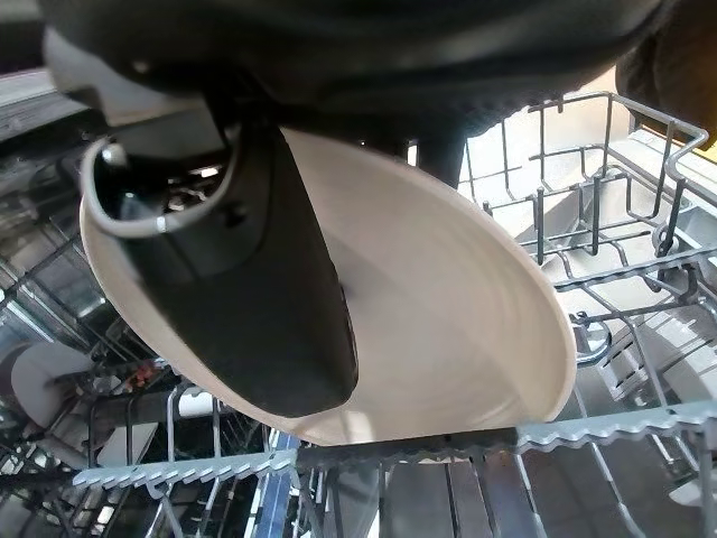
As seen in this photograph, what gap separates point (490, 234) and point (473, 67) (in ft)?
0.15

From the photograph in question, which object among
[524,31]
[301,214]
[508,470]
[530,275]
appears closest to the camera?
[524,31]

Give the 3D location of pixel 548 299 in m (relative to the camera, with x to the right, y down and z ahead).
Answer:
(0.056, 0.006, 0.100)

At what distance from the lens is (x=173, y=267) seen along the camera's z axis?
0.211 ft

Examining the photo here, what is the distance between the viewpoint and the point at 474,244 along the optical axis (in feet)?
0.30

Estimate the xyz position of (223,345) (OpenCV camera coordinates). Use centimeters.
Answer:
(-3.3, 1.6, 8.3)

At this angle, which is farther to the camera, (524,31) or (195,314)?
(195,314)

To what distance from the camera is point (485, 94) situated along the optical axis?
60mm

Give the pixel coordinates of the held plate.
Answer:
(448, 303)

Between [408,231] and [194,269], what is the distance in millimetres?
56

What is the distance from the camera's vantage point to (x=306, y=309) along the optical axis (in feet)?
0.27

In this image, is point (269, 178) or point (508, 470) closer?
point (269, 178)

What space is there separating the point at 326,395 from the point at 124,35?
0.10 meters

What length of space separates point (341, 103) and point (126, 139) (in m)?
0.04

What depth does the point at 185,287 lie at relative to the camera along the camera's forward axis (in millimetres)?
68

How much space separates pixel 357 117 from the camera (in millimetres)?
71

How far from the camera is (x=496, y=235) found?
0.09 metres

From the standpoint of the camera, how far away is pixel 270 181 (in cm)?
6.1
